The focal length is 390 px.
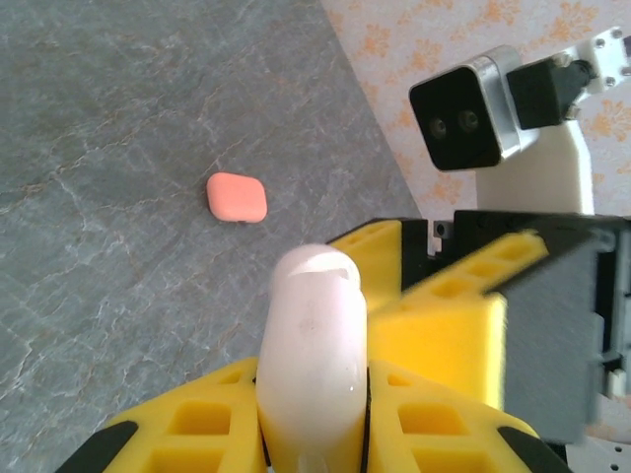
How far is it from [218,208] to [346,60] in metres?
0.42

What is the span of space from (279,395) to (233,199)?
293mm

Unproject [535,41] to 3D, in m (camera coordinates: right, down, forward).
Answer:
(0.318, -0.276, 0.542)

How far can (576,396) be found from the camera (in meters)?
0.10

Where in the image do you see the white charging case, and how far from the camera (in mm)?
(314, 356), 66 mm

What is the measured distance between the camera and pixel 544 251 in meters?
0.11

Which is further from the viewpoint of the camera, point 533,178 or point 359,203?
point 359,203

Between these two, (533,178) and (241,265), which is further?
(241,265)

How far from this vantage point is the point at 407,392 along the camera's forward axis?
7.1cm

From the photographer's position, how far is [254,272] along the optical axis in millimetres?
363

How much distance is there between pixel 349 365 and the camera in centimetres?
6.7

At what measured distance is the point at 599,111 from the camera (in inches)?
20.81

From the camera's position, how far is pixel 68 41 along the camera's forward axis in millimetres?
299

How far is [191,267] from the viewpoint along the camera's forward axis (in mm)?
317

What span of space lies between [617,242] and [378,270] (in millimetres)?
89

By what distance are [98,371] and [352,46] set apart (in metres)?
0.65

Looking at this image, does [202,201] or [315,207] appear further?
[315,207]

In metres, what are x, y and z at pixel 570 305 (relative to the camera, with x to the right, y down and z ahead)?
(0.069, 0.018, 0.102)
